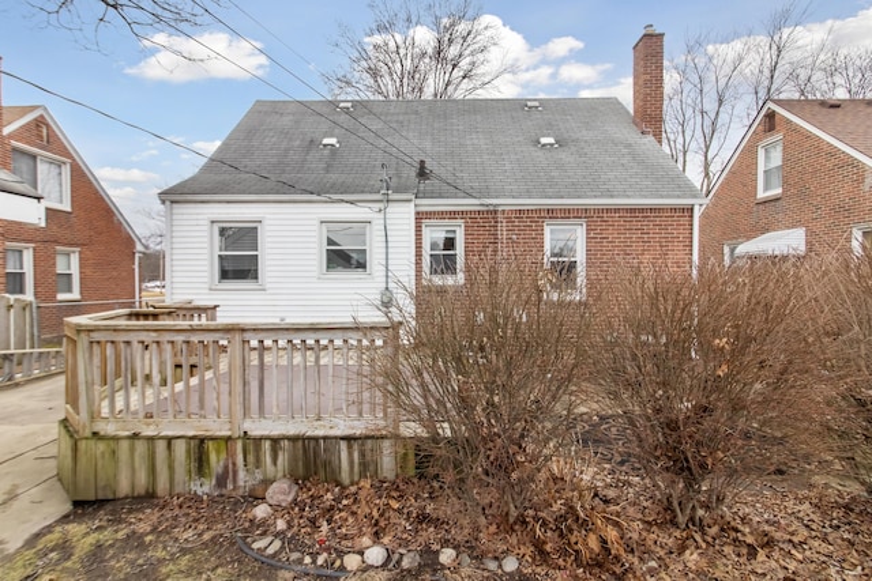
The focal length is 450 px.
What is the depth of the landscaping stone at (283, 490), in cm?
359.6
